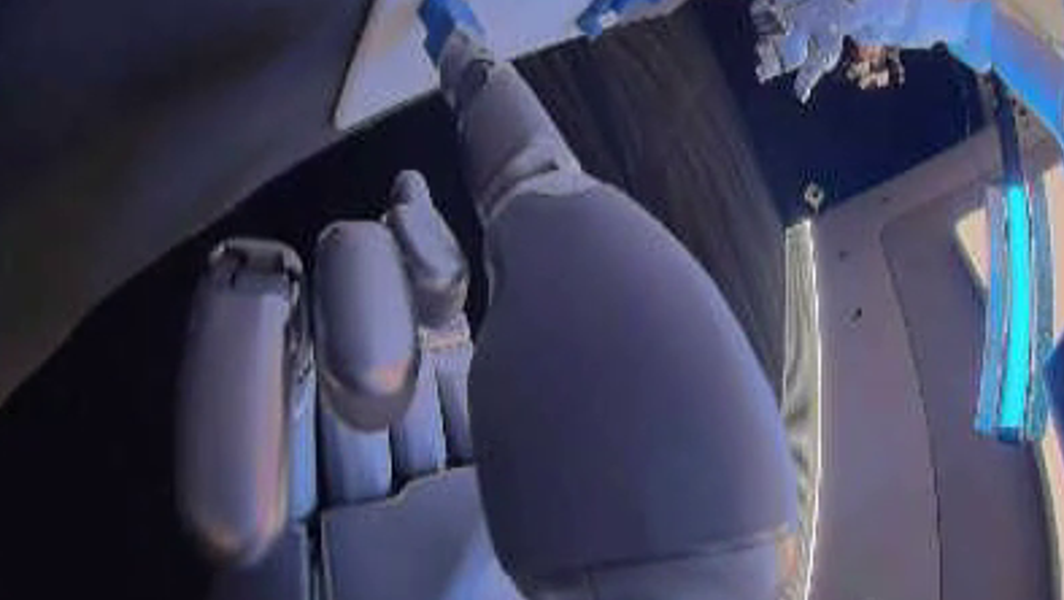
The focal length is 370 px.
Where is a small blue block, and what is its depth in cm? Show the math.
Pixel: (441, 9)
Endpoints: (424, 30), (466, 1)
Apparent span = sqrt((466 - 424)**2 + (30 - 1)**2) = 51 px
True span ~ 1.9 cm
Depth = focal length * true span / apparent span = 370 * 1.9 / 51 = 13.8 cm
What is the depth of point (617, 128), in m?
1.107
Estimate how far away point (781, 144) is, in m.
2.327
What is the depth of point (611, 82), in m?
1.165
